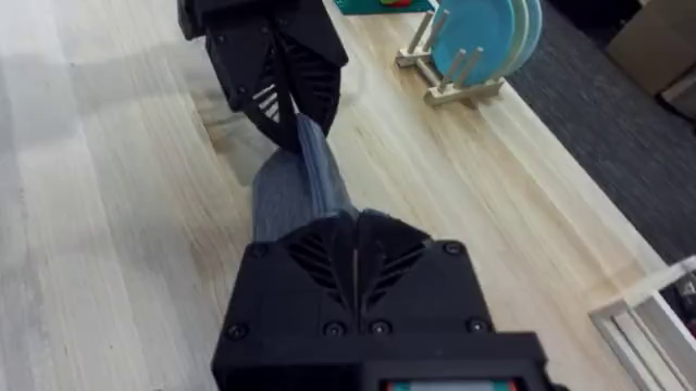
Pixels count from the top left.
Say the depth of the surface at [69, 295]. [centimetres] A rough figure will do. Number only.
26

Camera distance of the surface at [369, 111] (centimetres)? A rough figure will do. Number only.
44

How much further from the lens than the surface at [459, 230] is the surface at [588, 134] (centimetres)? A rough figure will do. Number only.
168

